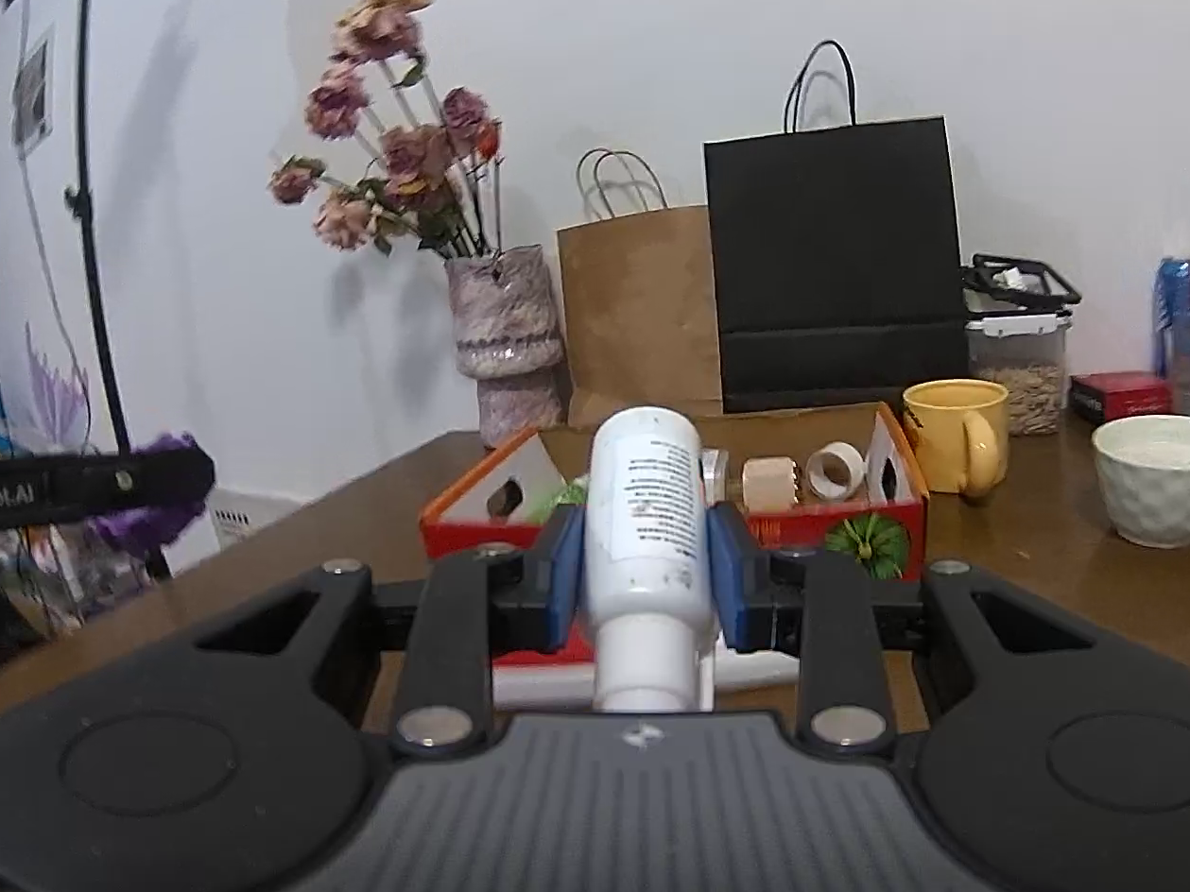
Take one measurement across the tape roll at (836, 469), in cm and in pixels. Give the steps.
True size ≈ 5.3 cm
Edge pixels: (804, 472), (866, 472)
Apparent size = 866 - 804 = 62 px
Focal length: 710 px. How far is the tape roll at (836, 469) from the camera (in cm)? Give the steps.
Distance from the camera = focal length × true size / apparent size = 710 × 5.3 / 62 = 60.7 cm
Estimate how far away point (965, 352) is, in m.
0.64
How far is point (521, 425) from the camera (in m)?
0.85
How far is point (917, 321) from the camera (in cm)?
65.3
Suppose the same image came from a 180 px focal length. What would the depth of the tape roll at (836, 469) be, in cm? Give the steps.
Distance from the camera = focal length × true size / apparent size = 180 × 5.3 / 62 = 15.4 cm
